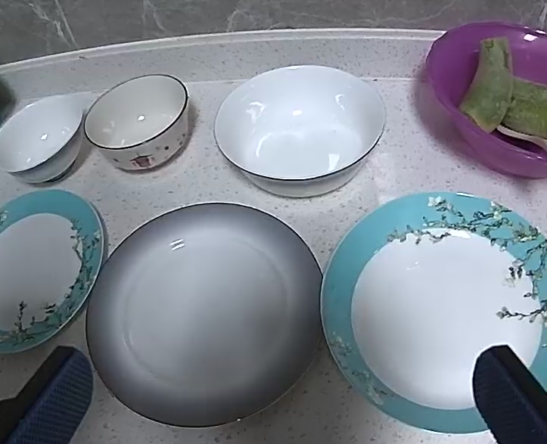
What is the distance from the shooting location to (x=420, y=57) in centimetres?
49.1

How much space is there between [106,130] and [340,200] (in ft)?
0.84

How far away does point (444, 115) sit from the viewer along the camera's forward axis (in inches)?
18.80

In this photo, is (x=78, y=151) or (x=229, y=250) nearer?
(x=229, y=250)

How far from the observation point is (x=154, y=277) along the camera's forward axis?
0.40m

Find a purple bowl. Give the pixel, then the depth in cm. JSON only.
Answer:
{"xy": [529, 97], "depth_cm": 41.5}

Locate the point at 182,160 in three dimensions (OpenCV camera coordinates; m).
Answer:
(-0.095, -0.064, 0.477)

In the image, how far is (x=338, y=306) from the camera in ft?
1.13

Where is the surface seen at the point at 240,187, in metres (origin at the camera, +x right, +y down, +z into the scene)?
(-0.031, -0.033, 0.447)

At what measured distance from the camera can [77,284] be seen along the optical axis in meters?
0.39

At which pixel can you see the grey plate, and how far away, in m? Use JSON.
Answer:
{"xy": [203, 312], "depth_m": 0.374}

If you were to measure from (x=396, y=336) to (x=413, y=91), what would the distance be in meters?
0.29

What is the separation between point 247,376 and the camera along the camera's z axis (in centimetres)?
33.9

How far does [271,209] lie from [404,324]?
0.525 feet

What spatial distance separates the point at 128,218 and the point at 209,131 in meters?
0.13

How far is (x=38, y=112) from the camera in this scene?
1.623 ft

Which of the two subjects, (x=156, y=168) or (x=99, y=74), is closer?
(x=156, y=168)

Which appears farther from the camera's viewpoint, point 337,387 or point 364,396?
point 337,387

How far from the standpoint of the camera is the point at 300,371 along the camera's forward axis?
0.32 metres
